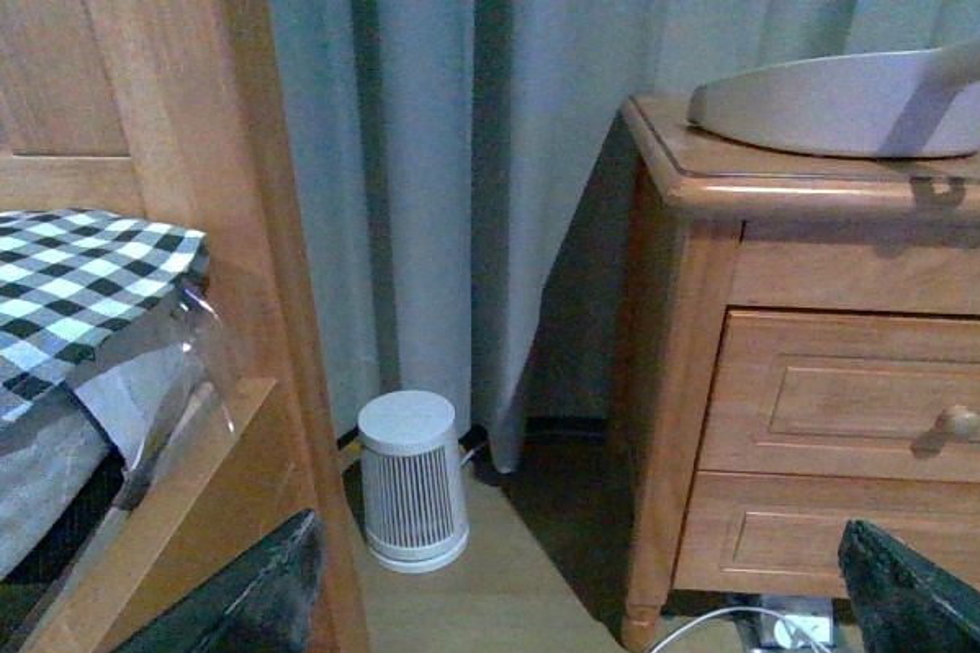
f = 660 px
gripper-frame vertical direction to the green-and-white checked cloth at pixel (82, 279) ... Down.
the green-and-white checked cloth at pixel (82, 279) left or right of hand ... Left.
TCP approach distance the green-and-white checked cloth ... 20.3 cm.
